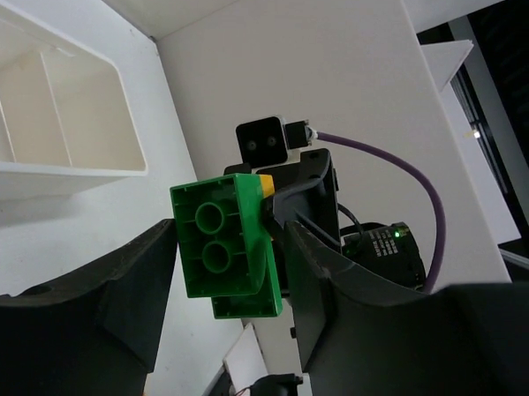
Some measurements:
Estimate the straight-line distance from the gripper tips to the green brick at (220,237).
0.9 centimeters

